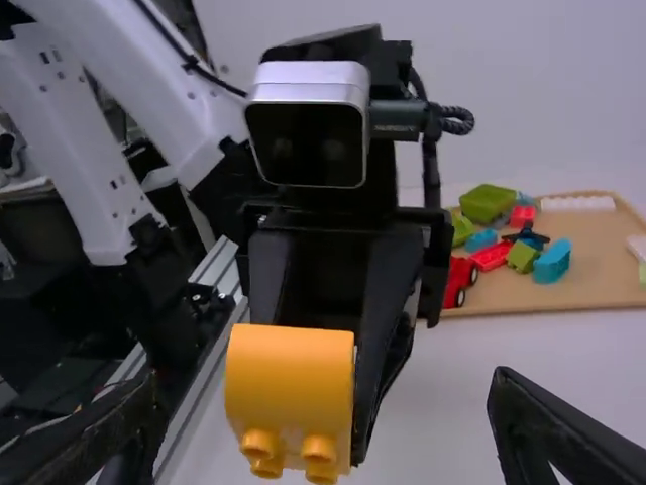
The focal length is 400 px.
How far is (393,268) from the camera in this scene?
15.5 cm

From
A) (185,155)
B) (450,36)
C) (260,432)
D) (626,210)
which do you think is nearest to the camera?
(260,432)

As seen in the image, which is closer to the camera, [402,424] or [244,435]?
[244,435]

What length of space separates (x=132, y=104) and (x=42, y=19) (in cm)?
7.5

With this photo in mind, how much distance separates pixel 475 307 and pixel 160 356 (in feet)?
1.199

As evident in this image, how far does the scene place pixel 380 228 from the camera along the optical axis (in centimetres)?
17.1

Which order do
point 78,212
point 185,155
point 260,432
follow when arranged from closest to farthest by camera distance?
point 260,432 < point 185,155 < point 78,212

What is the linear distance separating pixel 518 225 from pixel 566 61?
1.009ft

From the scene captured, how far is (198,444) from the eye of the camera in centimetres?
40.7

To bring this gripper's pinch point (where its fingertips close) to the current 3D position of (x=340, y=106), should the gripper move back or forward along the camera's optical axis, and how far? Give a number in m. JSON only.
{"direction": "forward", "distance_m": 0.031}

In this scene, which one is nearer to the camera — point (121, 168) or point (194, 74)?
point (194, 74)

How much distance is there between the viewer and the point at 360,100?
12.7 cm

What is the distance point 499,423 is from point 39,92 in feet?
1.180

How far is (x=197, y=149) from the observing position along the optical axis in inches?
10.28

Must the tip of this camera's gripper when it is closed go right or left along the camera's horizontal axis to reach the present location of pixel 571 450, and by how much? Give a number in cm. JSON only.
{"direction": "right", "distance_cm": 3.9}

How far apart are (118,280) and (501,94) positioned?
2.222 ft

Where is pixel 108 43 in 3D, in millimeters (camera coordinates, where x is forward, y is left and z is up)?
(250, 138, 129)

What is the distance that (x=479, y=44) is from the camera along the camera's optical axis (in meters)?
0.666

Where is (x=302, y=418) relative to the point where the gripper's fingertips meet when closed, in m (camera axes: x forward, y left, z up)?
(0.002, 0.006, -0.007)

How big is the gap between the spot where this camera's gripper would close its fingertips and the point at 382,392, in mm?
64

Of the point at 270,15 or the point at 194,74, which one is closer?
the point at 194,74

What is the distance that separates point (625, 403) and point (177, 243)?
44.2cm

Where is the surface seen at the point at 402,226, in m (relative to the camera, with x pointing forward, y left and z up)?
(0.176, -0.035, 0.009)

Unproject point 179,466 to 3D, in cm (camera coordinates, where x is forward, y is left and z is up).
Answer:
(38.9, 14.4, -21.7)

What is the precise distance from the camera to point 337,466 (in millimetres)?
108

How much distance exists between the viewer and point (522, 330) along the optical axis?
0.435 m

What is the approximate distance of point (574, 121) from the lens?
69.9cm
